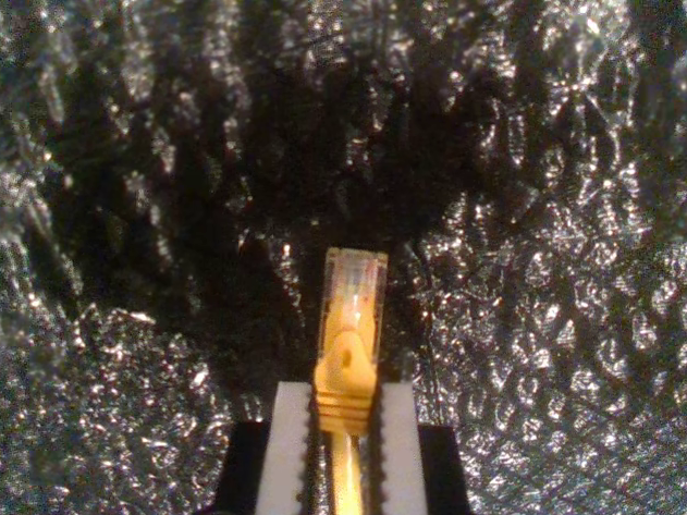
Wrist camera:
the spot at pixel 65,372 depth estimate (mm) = 128
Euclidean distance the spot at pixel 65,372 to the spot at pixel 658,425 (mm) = 136
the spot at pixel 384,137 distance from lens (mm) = 114
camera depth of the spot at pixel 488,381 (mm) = 147
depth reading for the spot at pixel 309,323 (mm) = 132
